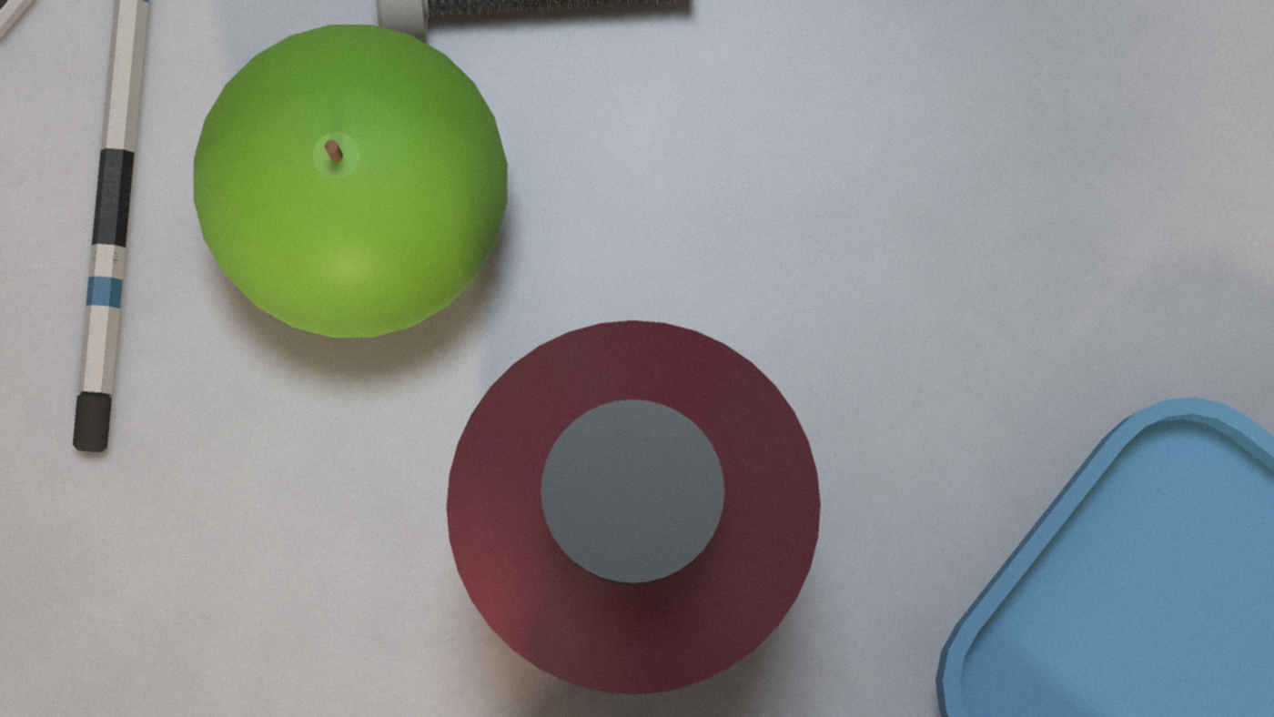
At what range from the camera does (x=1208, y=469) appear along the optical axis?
24.35 inches

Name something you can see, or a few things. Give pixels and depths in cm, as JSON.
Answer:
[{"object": "bottle", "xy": [633, 507], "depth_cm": 48.3}]

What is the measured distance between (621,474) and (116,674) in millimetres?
177

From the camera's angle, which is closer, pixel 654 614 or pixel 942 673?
pixel 654 614

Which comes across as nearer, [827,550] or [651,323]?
[651,323]

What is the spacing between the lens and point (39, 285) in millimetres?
626

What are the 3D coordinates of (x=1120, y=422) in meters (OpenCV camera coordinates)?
(0.101, 0.013, 0.620)

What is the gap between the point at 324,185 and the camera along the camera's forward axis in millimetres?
570

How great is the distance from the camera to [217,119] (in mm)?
583

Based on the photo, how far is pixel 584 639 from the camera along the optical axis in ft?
1.68

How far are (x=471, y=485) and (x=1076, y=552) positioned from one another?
15.6 cm

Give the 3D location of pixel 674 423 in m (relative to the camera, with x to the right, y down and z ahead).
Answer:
(0.006, 0.011, 0.485)

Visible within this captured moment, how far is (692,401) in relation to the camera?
1.670 feet

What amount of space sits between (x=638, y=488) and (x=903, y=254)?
0.16 metres

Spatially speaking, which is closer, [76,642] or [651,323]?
[651,323]

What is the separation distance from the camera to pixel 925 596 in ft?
2.03

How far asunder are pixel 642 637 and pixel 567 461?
0.04 metres

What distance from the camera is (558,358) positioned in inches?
20.57
